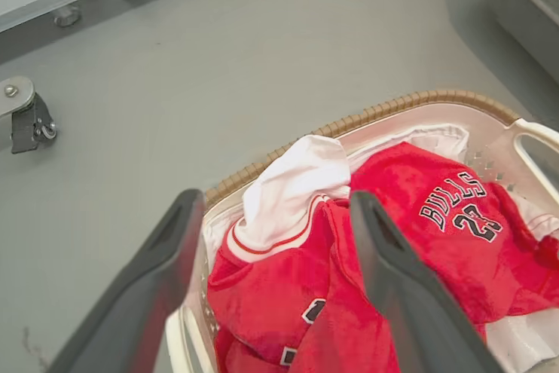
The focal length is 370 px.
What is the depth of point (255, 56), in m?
0.507
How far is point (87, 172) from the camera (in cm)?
45.1
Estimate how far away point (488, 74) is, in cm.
47.8
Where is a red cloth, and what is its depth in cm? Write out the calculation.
Pixel: (505, 276)
Opposite edges: (393, 146), (539, 309)
Span in pixels = √((539 - 393)² + (309 - 146)²) = 219 px
Real span ≈ 16.2 cm
Depth = focal length × real span / span in pixels = 370 × 16.2 / 219 = 27.4 cm
